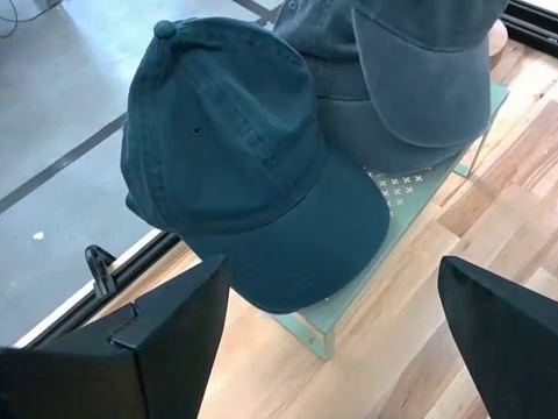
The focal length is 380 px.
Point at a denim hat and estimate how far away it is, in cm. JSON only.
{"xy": [241, 182], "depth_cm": 26.9}
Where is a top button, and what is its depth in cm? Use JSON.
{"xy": [165, 29], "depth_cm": 25.6}
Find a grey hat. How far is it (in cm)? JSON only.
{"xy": [403, 139], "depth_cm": 33.6}
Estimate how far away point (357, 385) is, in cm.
41.3
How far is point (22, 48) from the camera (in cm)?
226.7
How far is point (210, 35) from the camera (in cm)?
27.0
